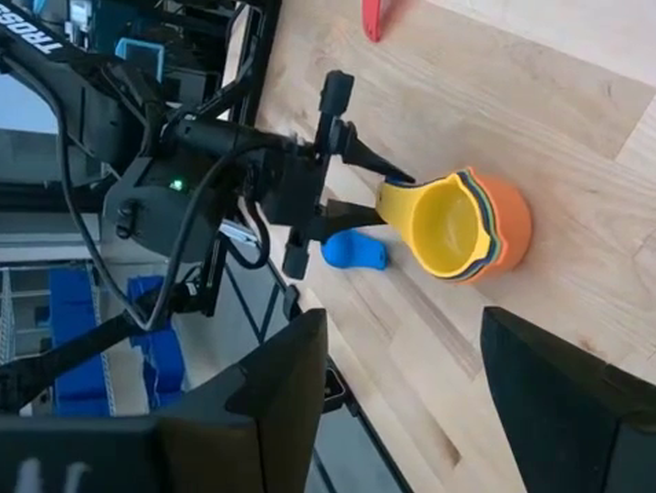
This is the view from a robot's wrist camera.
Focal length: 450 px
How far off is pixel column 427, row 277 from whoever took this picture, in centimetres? 42.5 cm
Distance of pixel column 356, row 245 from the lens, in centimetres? 51.1 cm
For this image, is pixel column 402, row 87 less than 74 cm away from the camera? yes
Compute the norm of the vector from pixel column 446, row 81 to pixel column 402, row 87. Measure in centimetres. 6.1 cm
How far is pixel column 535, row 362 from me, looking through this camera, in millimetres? 75 mm
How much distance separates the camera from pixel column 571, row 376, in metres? 0.066 m
